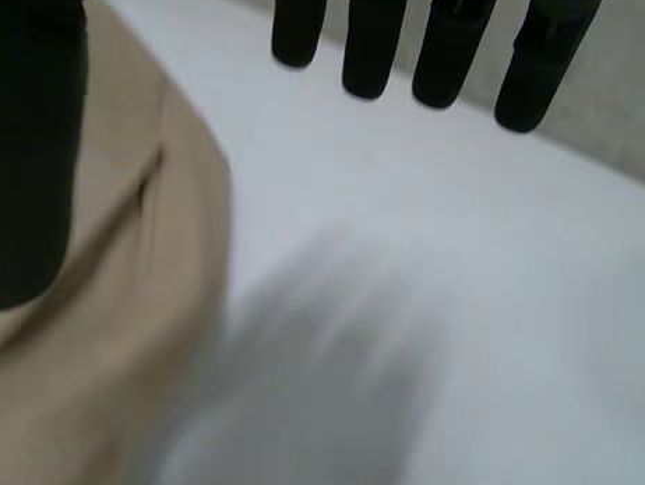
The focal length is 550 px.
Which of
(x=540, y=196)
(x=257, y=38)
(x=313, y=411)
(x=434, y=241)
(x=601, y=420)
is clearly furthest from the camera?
(x=257, y=38)

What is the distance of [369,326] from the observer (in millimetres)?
271

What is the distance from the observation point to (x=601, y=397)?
0.279 m

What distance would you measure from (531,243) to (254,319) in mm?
223

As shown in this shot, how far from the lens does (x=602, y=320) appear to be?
0.336 meters

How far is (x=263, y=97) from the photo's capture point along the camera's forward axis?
0.458 meters

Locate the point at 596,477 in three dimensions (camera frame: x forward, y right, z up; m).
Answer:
(0.238, 0.116, -0.099)

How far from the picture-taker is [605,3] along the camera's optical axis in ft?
1.778

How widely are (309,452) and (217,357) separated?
0.181 ft

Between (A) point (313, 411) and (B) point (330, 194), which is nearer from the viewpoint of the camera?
(A) point (313, 411)

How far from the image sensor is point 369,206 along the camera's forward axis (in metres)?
0.364

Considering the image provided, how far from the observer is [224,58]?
20.12 inches

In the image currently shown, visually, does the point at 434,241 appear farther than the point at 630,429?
Yes

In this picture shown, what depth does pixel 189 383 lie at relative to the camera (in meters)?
0.217

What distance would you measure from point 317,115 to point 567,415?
11.65 inches

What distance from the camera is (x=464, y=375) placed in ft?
0.864

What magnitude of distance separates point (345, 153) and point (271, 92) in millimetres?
102

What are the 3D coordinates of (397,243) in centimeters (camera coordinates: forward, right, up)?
(33.6, 4.4, -0.1)

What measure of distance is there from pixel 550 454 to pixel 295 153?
24.7 centimetres

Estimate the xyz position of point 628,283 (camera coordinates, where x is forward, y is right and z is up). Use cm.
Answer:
(38.5, 20.7, -2.7)

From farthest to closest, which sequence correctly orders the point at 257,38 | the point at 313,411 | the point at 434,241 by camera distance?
1. the point at 257,38
2. the point at 434,241
3. the point at 313,411

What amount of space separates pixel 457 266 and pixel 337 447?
6.25 inches

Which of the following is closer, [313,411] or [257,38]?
[313,411]
